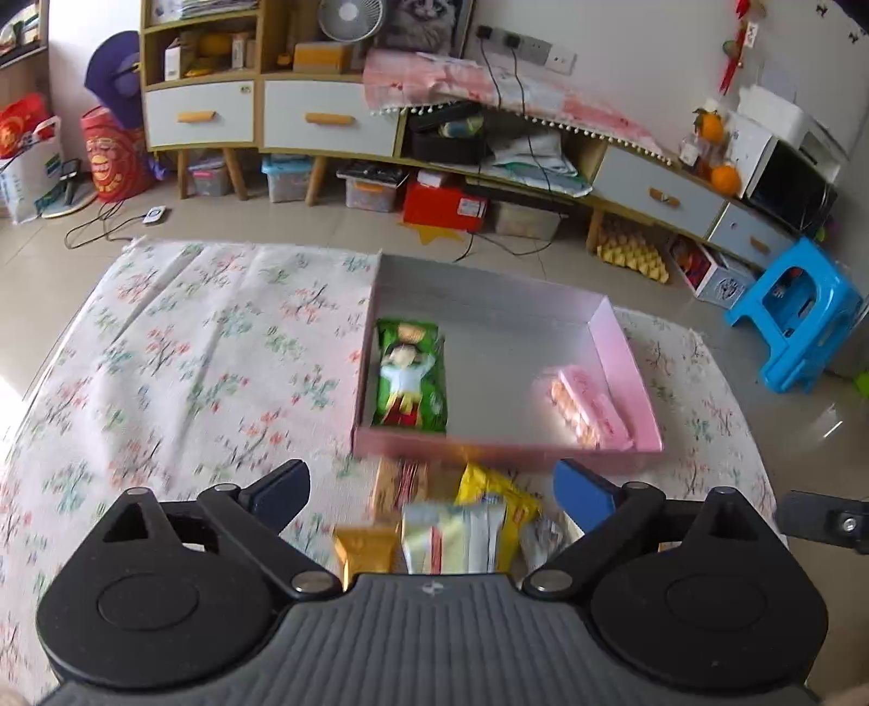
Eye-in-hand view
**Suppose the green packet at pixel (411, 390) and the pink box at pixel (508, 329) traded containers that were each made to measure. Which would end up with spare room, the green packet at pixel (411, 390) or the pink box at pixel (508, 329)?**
the green packet

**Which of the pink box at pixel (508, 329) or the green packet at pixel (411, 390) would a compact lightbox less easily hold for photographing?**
the pink box

